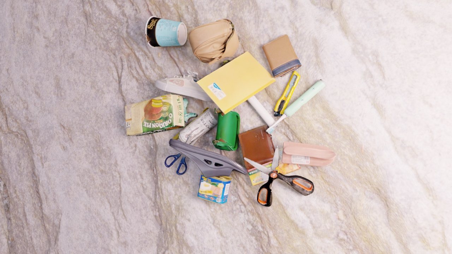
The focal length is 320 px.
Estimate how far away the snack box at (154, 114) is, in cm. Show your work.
Opposite edges: (125, 120), (184, 109)
Actual span across the view ≈ 21.2 cm
Span in pixels = √((184 − 125)² + (120 − 109)²) = 60 px
Distance from the camera = focal length × actual span ÷ span in pixels = 320 × 21.2 ÷ 60 = 113.1 cm
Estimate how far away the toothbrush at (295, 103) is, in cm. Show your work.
Opposite edges: (266, 131), (323, 81)
Actual span across the view ≈ 22.7 cm
Span in pixels = √((323 − 266)² + (131 − 81)²) = 76 px
Distance from the camera = focal length × actual span ÷ span in pixels = 320 × 22.7 ÷ 76 = 95.6 cm
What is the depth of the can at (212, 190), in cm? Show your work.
Opposite edges: (199, 185), (228, 191)
Actual span across the view ≈ 9.8 cm
Span in pixels = √((228 − 199)² + (191 − 185)²) = 30 px
Distance from the camera = focal length × actual span ÷ span in pixels = 320 × 9.8 ÷ 30 = 104.5 cm
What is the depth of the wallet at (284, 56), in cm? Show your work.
Opposite edges: (273, 39), (289, 73)
Actual span across the view ≈ 11.4 cm
Span in pixels = √((289 − 273)² + (73 − 39)²) = 38 px
Distance from the camera = focal length × actual span ÷ span in pixels = 320 × 11.4 ÷ 38 = 96.0 cm
